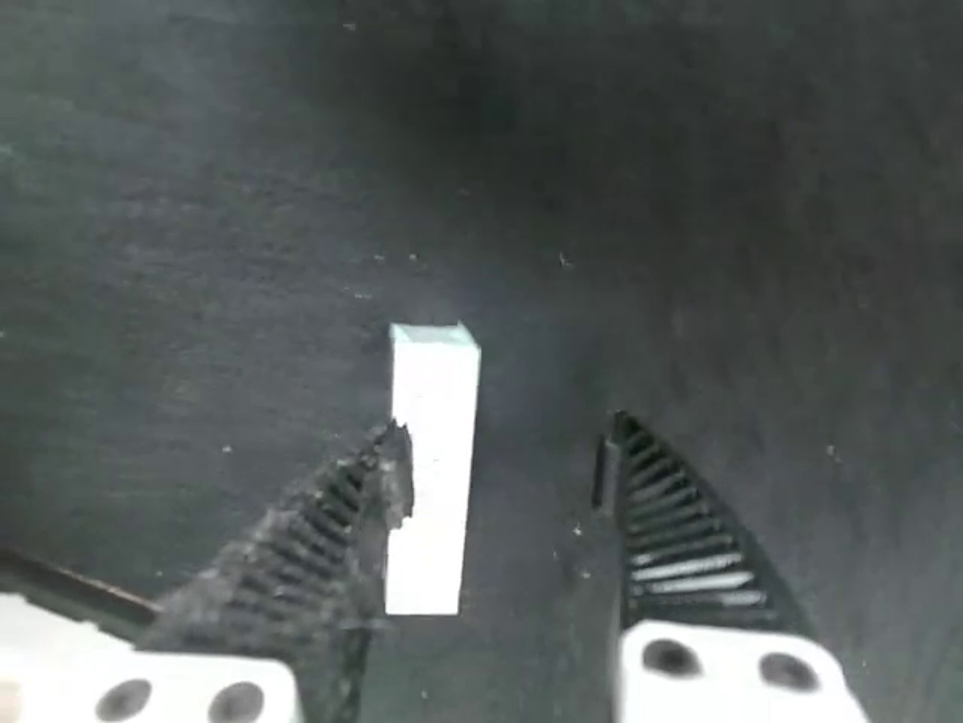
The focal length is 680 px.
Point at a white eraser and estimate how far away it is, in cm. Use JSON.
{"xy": [434, 469], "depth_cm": 13.1}
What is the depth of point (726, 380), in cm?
15.9
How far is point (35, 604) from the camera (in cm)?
14.2
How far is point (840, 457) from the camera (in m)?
0.171
